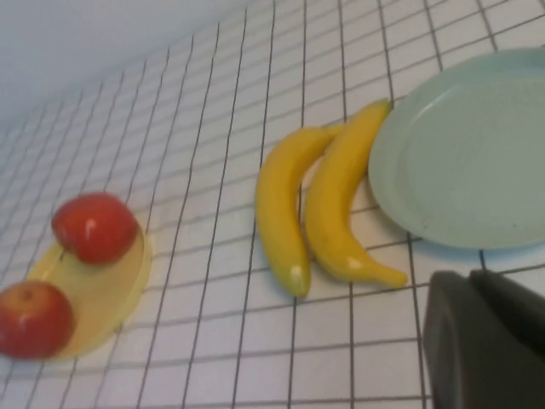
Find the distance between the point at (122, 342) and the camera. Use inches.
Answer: 19.7
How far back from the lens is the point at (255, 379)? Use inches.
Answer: 15.9
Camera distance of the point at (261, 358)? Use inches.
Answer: 16.2
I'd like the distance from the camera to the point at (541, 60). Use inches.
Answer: 16.3
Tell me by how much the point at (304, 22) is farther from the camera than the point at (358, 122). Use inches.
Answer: 8.1
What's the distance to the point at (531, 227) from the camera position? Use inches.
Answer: 13.9
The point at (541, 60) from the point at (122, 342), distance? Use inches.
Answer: 17.5
